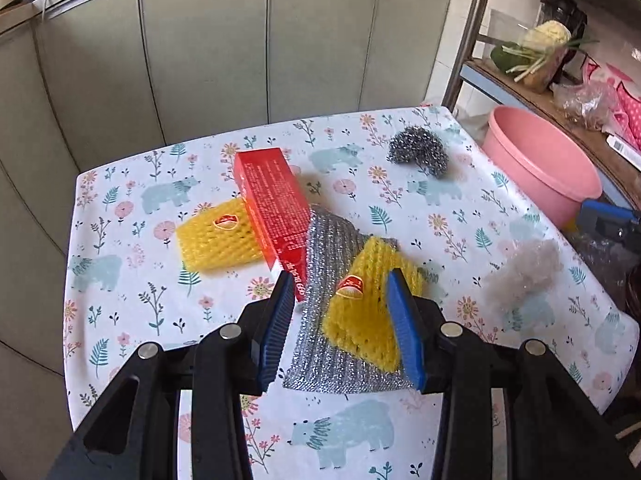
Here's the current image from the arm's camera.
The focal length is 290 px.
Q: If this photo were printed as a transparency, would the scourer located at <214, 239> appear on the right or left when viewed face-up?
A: left
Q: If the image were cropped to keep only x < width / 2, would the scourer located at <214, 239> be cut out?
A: no
